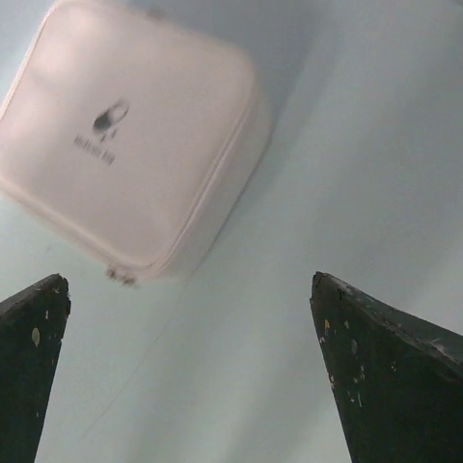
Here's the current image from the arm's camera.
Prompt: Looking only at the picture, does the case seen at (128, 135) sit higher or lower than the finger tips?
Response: Higher.

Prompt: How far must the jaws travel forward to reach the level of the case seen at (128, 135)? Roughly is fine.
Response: ~9 in.

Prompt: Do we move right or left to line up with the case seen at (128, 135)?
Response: Left.

